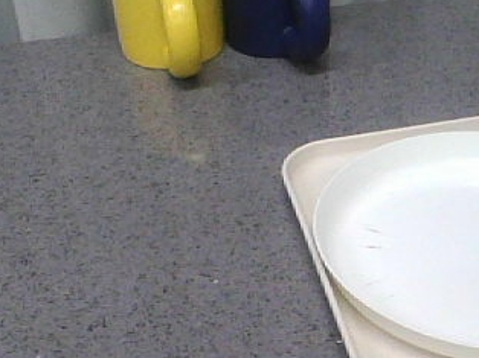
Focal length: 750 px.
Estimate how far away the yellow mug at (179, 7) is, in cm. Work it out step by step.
Actual span ≈ 8.2 cm
Endpoints: (114, 13), (219, 5)
Apparent span = √((219 - 114)² + (13 - 5)²) = 105 px
Distance = focal length · actual span / apparent span = 750 · 8.2 / 105 = 58.6 cm
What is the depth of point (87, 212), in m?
0.454
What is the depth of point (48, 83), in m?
0.586
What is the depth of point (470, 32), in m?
0.618
